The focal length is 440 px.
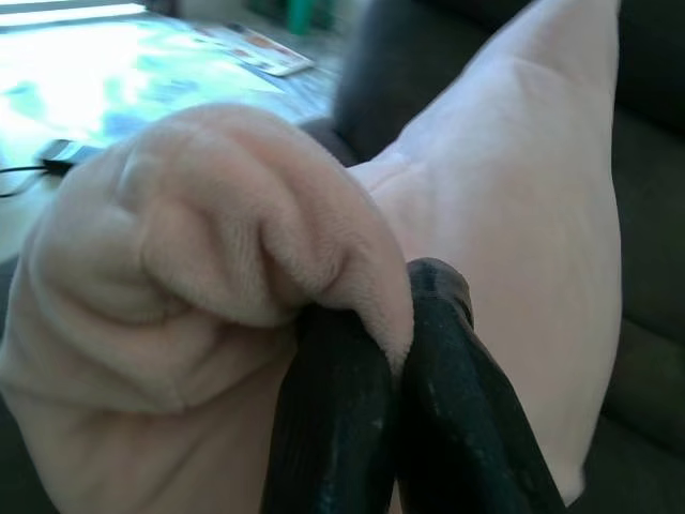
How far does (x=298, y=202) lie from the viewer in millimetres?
65

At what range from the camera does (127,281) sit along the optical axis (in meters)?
0.071

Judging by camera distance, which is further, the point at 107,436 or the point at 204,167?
the point at 107,436

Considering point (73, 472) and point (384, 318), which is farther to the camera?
point (73, 472)

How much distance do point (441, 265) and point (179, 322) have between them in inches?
1.92

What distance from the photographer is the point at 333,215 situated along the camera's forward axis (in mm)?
64

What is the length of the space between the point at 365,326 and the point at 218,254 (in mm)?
25

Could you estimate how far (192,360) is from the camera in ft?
0.267

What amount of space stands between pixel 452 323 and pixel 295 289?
2.4 centimetres

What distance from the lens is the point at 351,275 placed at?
0.063 metres

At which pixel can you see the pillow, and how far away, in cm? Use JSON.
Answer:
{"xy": [236, 225], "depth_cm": 6.4}

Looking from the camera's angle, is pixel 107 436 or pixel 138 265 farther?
pixel 107 436

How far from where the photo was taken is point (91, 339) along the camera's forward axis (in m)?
0.079

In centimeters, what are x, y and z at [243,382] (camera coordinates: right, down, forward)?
(-2.0, 2.6, 8.8)

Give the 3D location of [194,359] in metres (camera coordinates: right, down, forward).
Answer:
(-0.028, 0.020, 0.081)

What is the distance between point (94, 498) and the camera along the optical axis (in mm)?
97

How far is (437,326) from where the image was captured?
6.2cm
